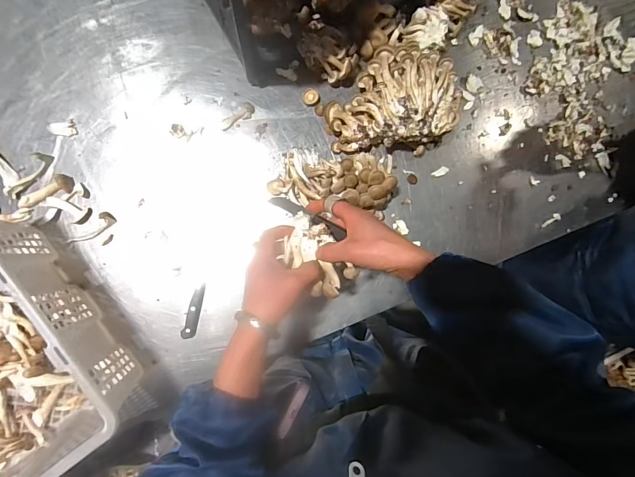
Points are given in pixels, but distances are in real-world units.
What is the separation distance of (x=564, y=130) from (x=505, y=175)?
0.143m

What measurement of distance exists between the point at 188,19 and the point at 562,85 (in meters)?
0.694

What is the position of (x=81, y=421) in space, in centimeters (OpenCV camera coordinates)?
(-36.3, 28.0, 55.1)

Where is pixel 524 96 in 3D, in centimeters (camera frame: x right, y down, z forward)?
(38.9, -26.6, 67.2)

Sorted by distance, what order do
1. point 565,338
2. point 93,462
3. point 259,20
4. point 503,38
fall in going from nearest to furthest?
1. point 565,338
2. point 259,20
3. point 503,38
4. point 93,462

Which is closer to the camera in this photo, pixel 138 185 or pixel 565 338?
pixel 565 338

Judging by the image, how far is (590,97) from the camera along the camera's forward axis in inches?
26.91

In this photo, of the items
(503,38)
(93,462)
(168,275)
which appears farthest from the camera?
(93,462)

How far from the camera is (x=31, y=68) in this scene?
1.962ft

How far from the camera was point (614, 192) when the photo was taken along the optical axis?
682 millimetres

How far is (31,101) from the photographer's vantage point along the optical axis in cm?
59.8

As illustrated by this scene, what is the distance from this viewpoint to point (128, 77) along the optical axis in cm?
61.0

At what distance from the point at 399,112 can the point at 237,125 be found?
0.271 m

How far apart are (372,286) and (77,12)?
68.9 cm

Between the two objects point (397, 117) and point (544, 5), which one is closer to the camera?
point (397, 117)

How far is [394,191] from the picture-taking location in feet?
2.115

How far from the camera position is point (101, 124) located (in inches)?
23.70

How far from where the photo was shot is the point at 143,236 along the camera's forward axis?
0.600 meters

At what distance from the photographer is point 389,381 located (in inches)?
15.70

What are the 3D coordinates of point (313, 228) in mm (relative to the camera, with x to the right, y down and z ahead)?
(-5, -12, 439)

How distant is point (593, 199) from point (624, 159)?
94 millimetres

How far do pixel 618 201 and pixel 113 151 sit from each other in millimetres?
921

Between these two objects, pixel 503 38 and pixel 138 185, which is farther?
pixel 503 38
